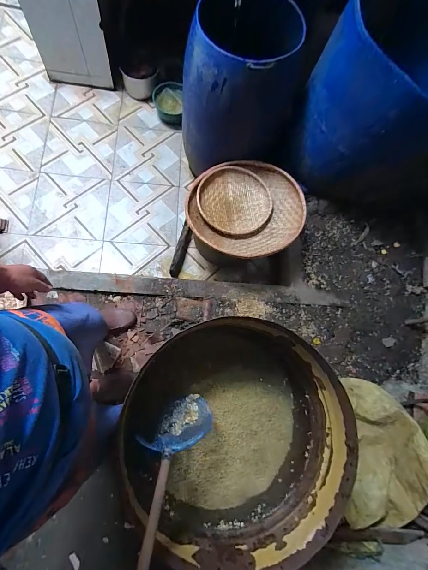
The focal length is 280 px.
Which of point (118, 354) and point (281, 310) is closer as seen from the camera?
point (118, 354)

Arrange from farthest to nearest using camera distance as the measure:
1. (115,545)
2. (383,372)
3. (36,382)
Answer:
(383,372), (115,545), (36,382)

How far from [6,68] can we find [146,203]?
3.971 ft

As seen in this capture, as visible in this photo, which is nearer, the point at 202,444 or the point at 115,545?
the point at 202,444

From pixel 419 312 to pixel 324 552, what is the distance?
117.7 centimetres

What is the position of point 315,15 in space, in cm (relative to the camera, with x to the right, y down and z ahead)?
(38.5, -104.3, 118.2)

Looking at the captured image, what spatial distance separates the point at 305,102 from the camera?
1.31 m

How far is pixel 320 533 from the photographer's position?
0.64 meters

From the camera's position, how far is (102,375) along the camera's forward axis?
120.2 cm

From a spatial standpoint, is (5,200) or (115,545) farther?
(5,200)

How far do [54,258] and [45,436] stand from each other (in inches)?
54.28

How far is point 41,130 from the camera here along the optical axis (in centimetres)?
165.8

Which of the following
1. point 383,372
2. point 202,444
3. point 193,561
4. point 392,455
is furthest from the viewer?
point 383,372

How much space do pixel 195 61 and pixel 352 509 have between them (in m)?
1.89

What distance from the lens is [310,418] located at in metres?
0.88

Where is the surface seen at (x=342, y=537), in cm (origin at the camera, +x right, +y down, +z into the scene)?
(51.9, 103.4, 112.1)

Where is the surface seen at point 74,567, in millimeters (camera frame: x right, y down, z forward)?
(-547, 1104, 985)

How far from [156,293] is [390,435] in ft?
3.93

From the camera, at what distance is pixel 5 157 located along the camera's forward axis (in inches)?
61.16

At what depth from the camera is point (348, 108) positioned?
3.842 feet

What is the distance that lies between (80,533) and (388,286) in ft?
5.93

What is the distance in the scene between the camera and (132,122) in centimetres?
178.5

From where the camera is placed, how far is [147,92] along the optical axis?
5.964 ft
